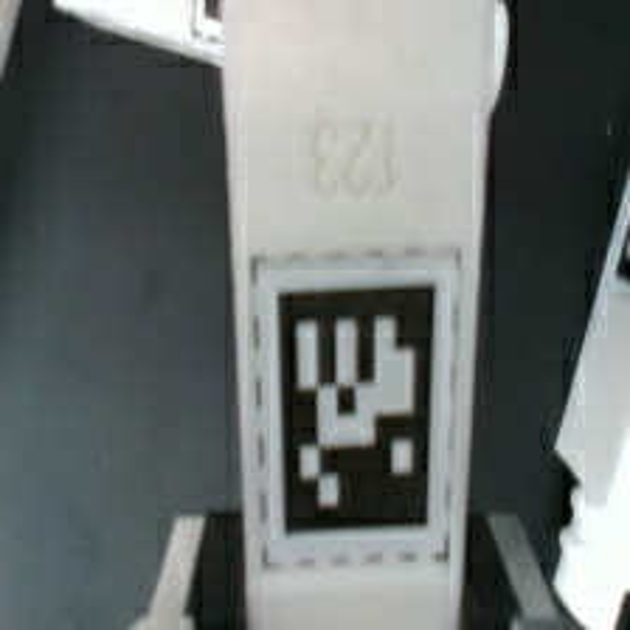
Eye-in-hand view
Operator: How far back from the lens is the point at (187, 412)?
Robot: approximately 16.6 cm
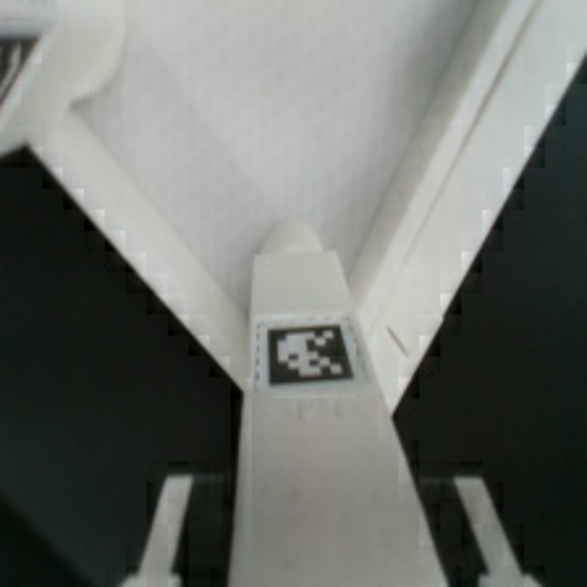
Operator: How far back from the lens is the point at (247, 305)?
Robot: approximately 18.6 cm
